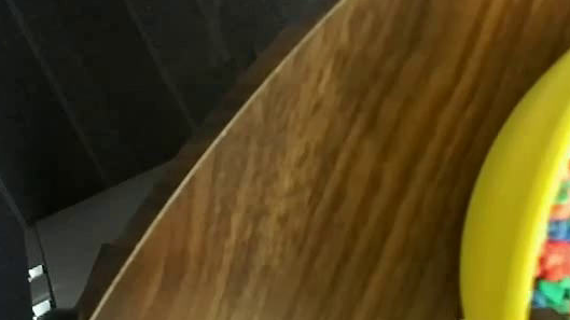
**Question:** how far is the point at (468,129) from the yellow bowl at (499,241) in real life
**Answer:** Best guess: 0.043 m.

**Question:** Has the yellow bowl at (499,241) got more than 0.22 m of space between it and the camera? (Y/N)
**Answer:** N.

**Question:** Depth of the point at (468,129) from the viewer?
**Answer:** Close to 0.206 m.

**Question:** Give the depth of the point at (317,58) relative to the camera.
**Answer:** That's 0.191 m.

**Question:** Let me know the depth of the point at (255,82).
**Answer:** It's about 0.193 m away.

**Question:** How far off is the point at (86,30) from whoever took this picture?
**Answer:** The camera is 1.132 m from the point at (86,30).

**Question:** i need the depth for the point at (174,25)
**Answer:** 1.172 m.

